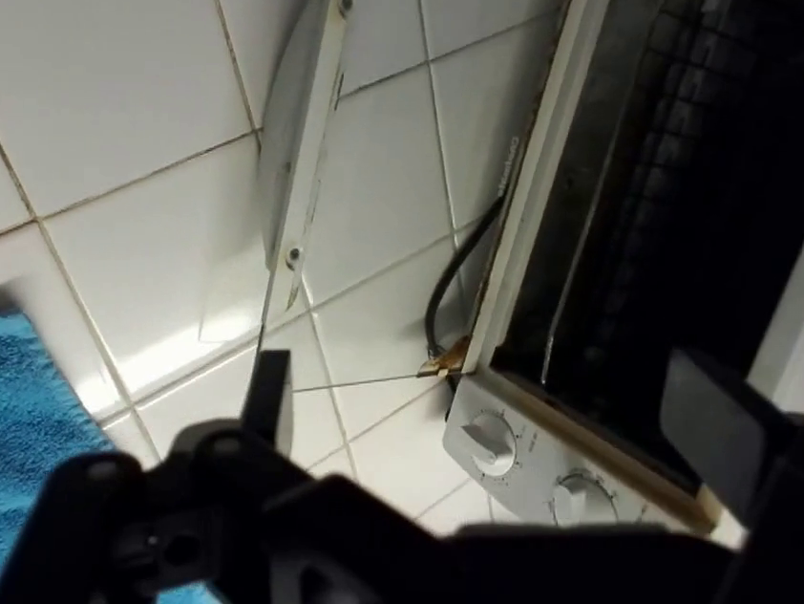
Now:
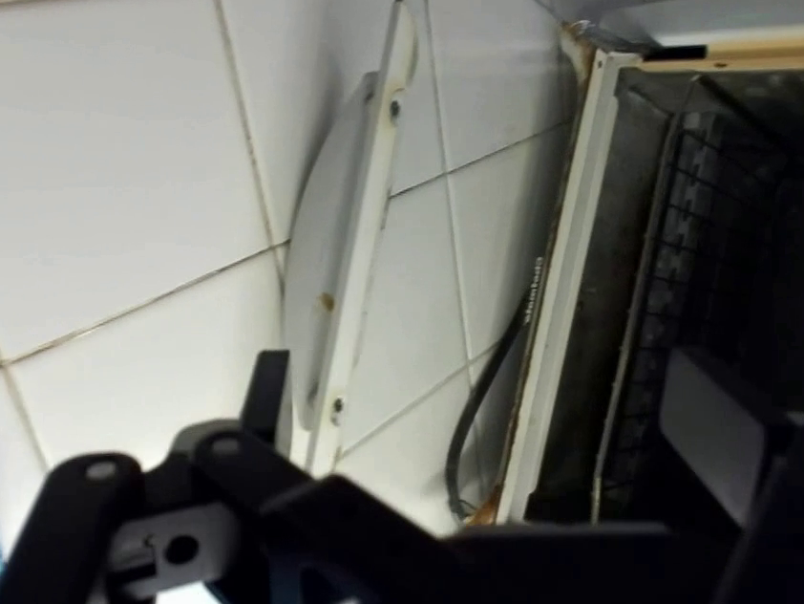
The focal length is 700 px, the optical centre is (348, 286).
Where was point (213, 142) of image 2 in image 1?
[194, 45]
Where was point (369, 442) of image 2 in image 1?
[345, 295]
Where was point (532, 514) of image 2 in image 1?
[498, 364]
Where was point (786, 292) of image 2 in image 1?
[803, 176]
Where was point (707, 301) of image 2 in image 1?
[710, 183]
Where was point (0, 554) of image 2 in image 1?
[46, 351]
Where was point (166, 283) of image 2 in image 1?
[161, 160]
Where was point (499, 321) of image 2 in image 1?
[484, 196]
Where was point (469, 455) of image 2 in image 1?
[451, 309]
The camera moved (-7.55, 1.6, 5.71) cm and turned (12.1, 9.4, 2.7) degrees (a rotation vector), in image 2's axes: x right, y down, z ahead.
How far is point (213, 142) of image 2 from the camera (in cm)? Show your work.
In image 1: (194, 45)
Lens distortion: small
Without the rotation = (194, 45) rotated by (-12.1, -9.4, -2.7) degrees = (70, 204)
Parallax in x = 70 - 213 = -143 px
Pixels from centre = 70 - 348 = -278 px
Depth = (focal length × move right - pixels from centre × move ahead) / parallax = (700 × (-7.55) - (-278) × 5.71) / (-143) = (-5285 - (-1587.38)) / (-143) = -3697.62 / (-143) = 25.9 cm
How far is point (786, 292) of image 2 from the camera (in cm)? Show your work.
In image 1: (803, 176)
Lens distortion: small
Without the rotation = (803, 176) rotated by (-12.1, -9.4, -2.7) degrees = (648, 311)
Parallax in x = 648 - 786 = -138 px
Pixels from centre = 648 - 348 = 300 px
Depth = (focal length × move right - pixels from centre × move ahead) / parallax = (700 × (-7.55) - 300 × 5.71) / (-138) = (-5285 - 1713) / (-138) = -6998 / (-138) = 50.7 cm
